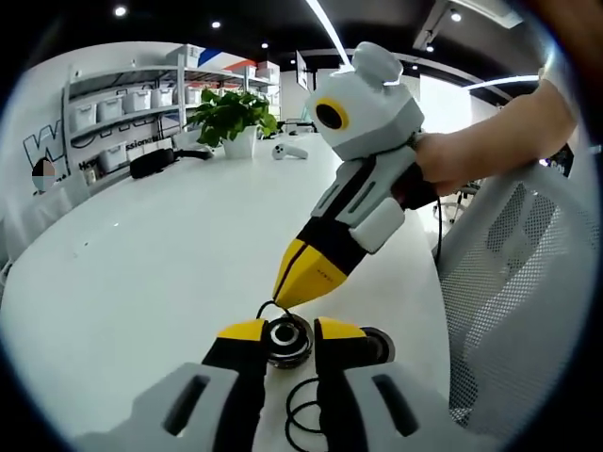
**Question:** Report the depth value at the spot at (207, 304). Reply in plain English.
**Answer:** That's 6.6 inches.

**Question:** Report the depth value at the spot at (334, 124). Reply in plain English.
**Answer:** That's 5.0 inches.

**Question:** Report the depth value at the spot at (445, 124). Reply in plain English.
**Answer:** That's 148.8 inches.

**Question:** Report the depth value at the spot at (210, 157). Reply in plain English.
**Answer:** That's 31.7 inches.

